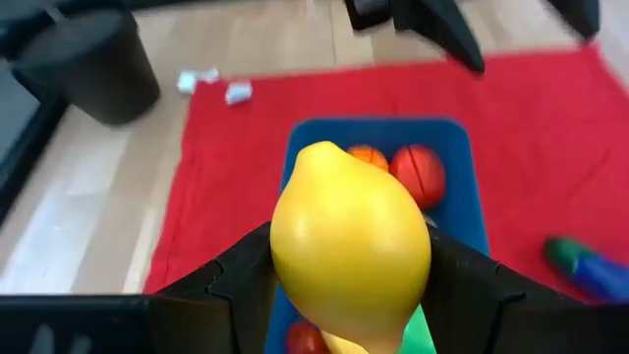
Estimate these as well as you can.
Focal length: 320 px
### Is the distance from the camera to the yellow lemon @ column 350, row 250 greater than the distance to the point at column 85, row 141? (yes/no)
No.

### Does the point at column 294, row 62 lie farther from the camera than the point at column 411, row 236? (yes/no)
Yes.

### camera distance: the point at column 490, row 231 less than the point at column 386, row 312? (yes/no)
No.

### Between the point at column 607, row 24 and the point at column 231, row 166, which is further from where the shot was taken? Reply in plain English.
In terms of distance to the camera, between the point at column 231, row 166 and the point at column 607, row 24 the larger belongs to the point at column 607, row 24.

